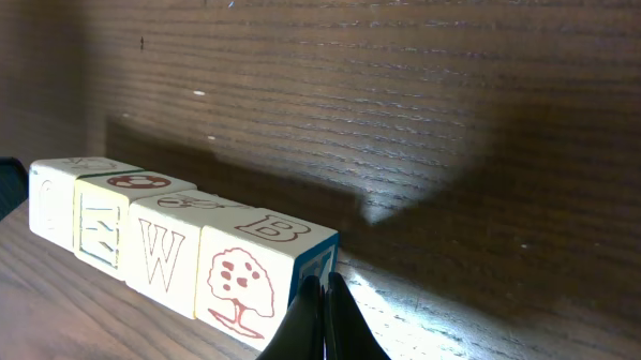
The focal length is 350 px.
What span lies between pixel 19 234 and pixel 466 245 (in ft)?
0.802

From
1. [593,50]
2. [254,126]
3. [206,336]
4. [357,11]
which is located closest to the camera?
[593,50]

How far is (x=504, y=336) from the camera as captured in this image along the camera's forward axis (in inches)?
3.67

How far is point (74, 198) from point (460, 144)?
12.9cm

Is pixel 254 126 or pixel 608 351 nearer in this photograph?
pixel 608 351

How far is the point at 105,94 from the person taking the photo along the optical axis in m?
0.155

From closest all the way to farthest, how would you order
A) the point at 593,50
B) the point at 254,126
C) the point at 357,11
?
the point at 593,50
the point at 357,11
the point at 254,126

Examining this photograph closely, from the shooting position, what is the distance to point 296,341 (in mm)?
61

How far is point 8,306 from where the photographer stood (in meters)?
0.219

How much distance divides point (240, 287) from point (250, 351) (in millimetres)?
56

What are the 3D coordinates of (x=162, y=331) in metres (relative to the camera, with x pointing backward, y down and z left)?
(-0.155, 0.068, 0.071)

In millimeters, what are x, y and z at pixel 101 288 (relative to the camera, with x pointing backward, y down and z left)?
(-172, 54, 110)

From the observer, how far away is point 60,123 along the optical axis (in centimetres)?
17.3

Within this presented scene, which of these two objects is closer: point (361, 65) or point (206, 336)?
point (361, 65)

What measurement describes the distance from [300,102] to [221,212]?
4.3 cm

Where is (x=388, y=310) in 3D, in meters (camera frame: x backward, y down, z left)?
(-0.107, 0.040, -0.021)

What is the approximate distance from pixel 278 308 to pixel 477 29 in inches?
3.43

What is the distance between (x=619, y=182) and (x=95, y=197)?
149 millimetres

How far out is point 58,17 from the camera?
16.5 centimetres

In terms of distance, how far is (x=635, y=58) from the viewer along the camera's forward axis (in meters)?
0.076

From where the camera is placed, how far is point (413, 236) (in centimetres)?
10.1

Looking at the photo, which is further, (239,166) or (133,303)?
(133,303)

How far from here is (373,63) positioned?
10.1cm
